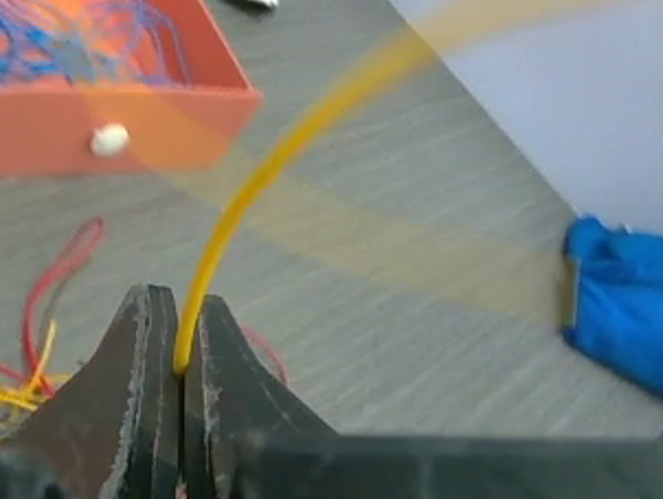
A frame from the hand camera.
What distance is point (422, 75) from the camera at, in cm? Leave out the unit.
74.7

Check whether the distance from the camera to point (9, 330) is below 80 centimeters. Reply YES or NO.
YES.

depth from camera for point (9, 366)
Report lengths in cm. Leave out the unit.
38.0

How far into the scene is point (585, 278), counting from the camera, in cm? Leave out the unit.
65.6

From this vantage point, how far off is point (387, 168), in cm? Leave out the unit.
63.6

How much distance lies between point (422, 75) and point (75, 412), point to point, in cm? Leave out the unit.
68.6

